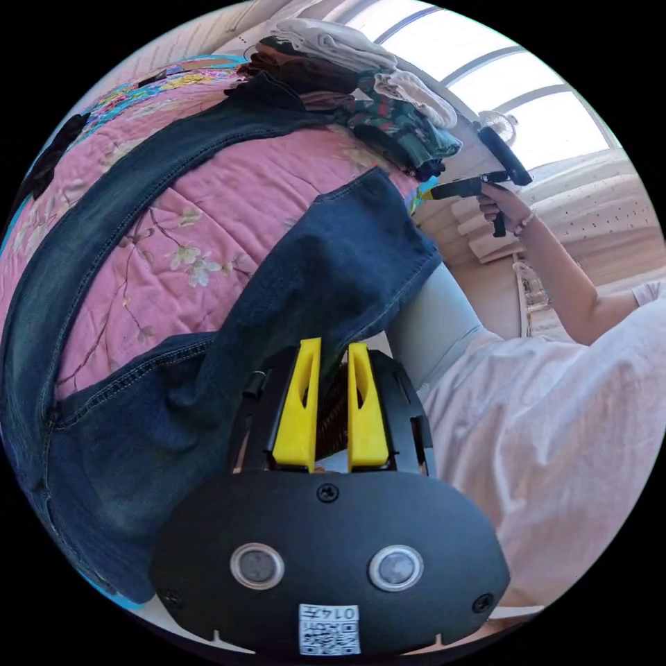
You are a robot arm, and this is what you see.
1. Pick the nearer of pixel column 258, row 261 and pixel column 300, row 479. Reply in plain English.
Measured from the camera, the closer of pixel column 258, row 261 and pixel column 300, row 479 is pixel column 300, row 479.
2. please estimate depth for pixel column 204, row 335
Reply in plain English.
The camera's distance to pixel column 204, row 335 comes out to 13.8 cm.
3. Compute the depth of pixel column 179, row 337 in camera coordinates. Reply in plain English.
The estimated depth of pixel column 179, row 337 from the camera is 12.8 cm.
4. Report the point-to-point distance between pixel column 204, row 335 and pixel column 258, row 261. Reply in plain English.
Measured point to point, pixel column 204, row 335 and pixel column 258, row 261 are 10.8 cm apart.
